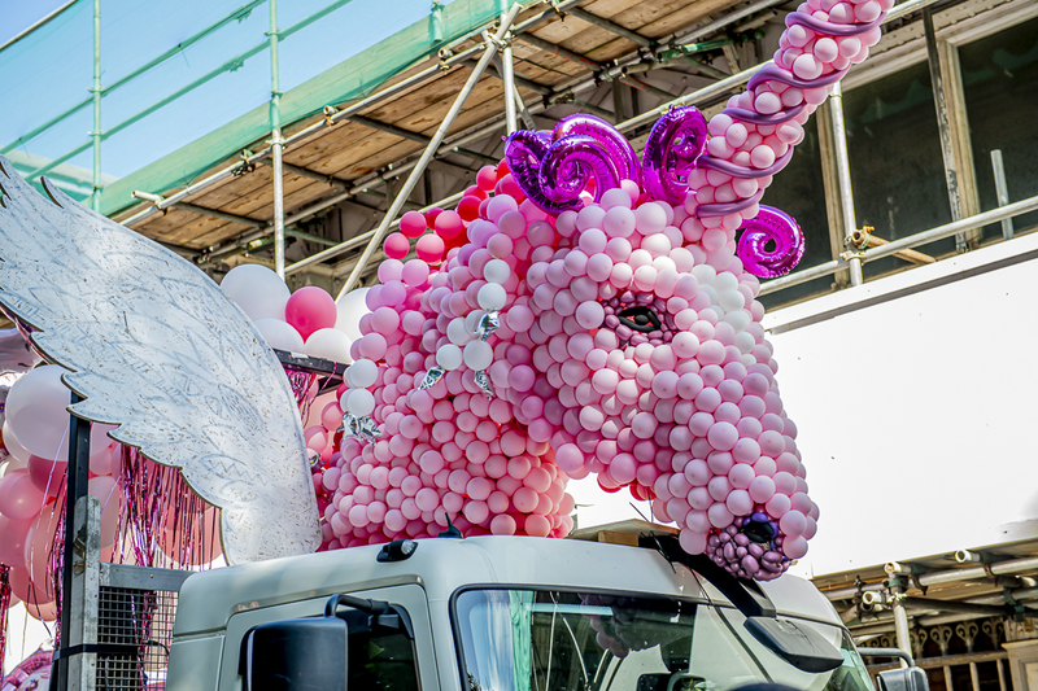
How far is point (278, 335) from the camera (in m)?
4.207
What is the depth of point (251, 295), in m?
4.578
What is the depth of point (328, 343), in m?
4.387
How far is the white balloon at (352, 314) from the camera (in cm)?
488.5
